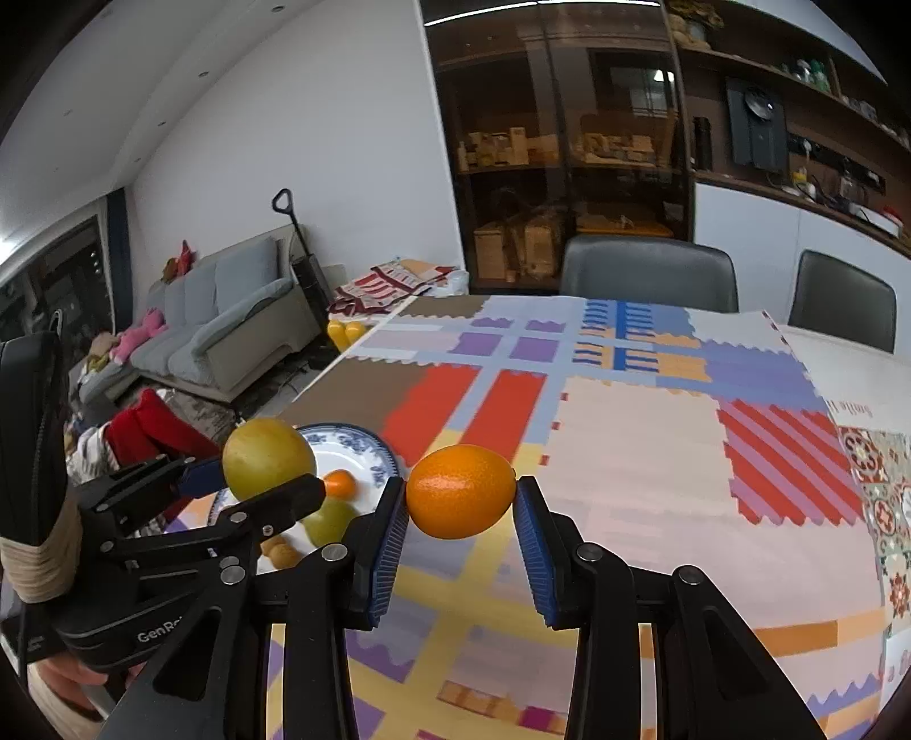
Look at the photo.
**To bring the yellow fruit located at (267, 453) into the middle of the view after focusing on the orange located at (460, 489), should I tell the operator to pan right or left?**
left

**If the yellow fruit located at (267, 453) slid into the orange located at (460, 489), which way would the orange located at (460, 489) get knocked from the camera's view, left or right?**
right

